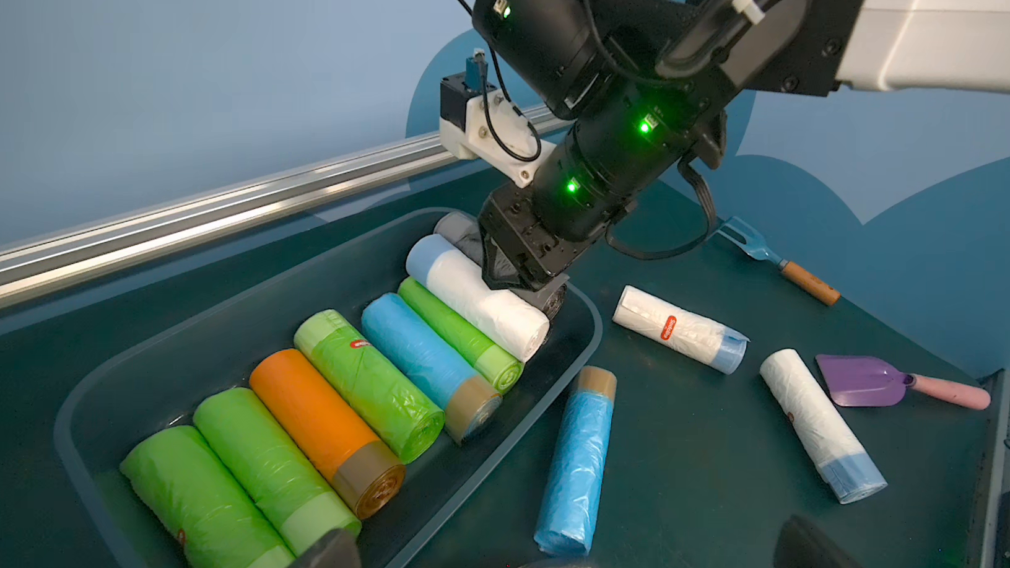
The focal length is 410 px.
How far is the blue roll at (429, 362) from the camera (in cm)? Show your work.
Real span: about 14.7 cm
Endpoints: (375, 299), (484, 425)
Span in pixels = sqrt((484 - 375)^2 + (425 - 299)^2) = 167 px
Distance from the camera = focal length * real span / span in pixels = 410 * 14.7 / 167 = 36.1 cm
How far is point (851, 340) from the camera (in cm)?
54.8
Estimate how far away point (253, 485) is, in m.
0.28
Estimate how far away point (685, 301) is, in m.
0.54
